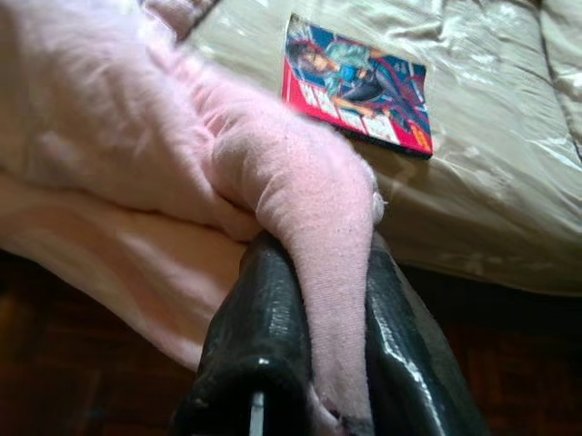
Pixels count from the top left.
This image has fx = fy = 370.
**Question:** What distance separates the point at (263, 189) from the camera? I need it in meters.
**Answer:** 0.079 m

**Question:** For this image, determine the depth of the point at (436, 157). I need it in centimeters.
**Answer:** 47.3 cm

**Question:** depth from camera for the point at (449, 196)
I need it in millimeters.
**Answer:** 475 mm

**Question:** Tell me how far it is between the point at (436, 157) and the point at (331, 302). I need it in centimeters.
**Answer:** 46.4 cm

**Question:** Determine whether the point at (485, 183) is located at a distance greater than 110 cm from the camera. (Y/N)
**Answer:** N

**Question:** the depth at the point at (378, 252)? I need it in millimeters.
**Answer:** 66 mm

